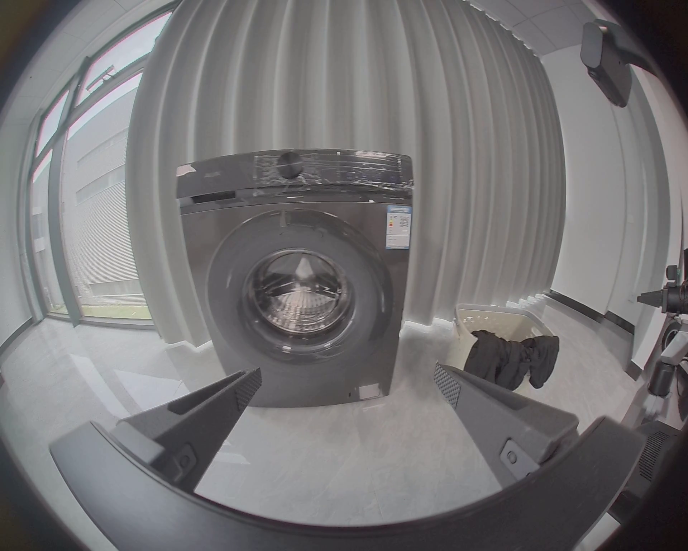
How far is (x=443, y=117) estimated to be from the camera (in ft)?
2.395

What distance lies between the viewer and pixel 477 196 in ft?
3.089

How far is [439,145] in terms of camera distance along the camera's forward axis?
799 mm

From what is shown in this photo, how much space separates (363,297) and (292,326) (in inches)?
10.14

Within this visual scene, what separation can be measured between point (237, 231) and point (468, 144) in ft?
4.050

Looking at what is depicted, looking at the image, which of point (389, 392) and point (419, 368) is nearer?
point (389, 392)

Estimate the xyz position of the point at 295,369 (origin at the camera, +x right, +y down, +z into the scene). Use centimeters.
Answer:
(-14.4, 28.2, 51.8)

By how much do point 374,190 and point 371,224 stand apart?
8.1 cm

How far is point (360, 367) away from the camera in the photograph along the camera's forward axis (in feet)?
1.905

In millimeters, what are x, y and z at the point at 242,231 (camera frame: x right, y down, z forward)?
(-220, -96, 373)

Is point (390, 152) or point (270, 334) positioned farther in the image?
point (390, 152)

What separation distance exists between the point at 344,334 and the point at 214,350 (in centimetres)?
89.1

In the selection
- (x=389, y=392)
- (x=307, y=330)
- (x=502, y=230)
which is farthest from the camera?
(x=502, y=230)

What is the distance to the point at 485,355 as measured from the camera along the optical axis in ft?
1.434

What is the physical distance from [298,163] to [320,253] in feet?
0.687

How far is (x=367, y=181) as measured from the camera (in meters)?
0.398

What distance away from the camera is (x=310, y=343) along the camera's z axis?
53.7 centimetres

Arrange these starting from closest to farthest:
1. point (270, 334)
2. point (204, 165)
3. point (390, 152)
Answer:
point (204, 165) → point (270, 334) → point (390, 152)

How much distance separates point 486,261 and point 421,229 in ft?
1.939

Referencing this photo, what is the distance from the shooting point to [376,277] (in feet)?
1.569

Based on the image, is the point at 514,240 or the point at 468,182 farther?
the point at 514,240

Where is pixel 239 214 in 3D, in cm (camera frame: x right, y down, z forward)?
(-23.8, -14.1, 38.6)

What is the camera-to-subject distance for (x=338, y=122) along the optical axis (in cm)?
72.2
